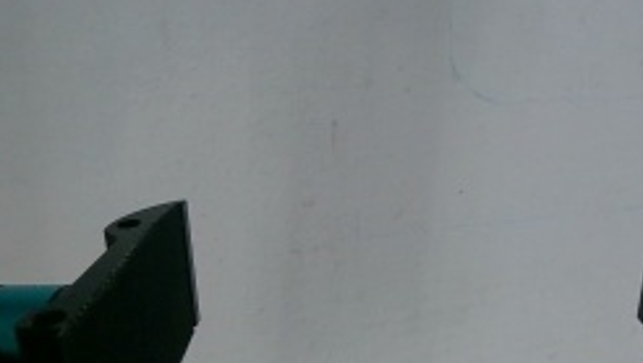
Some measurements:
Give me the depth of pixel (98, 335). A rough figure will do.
Roughly 7 cm from the viewpoint.
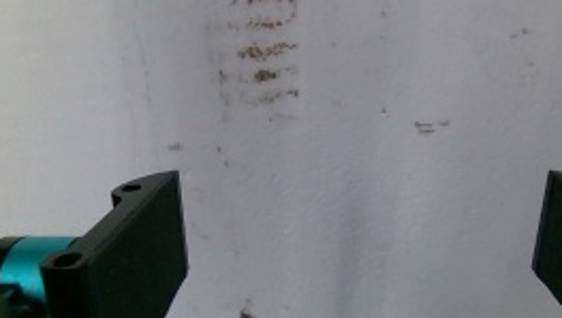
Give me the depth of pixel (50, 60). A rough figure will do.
Roughly 24 cm from the viewpoint.
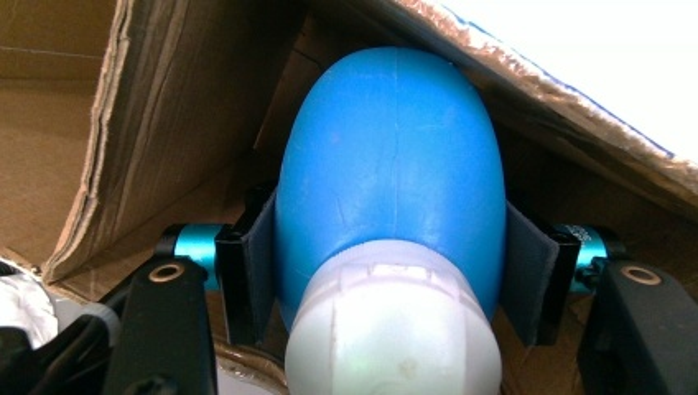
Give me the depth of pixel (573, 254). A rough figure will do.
Roughly 7 cm from the viewpoint.
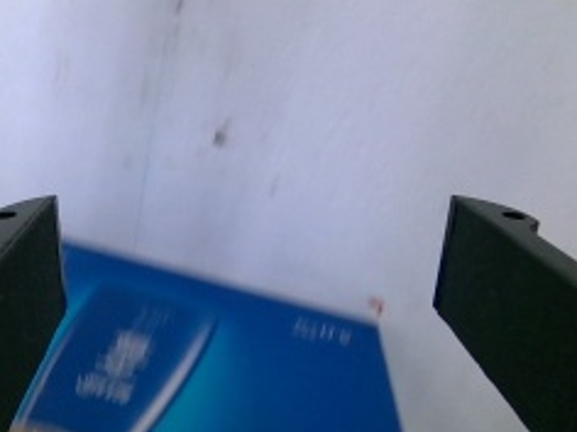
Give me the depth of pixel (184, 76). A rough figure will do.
Roughly 29 cm from the viewpoint.
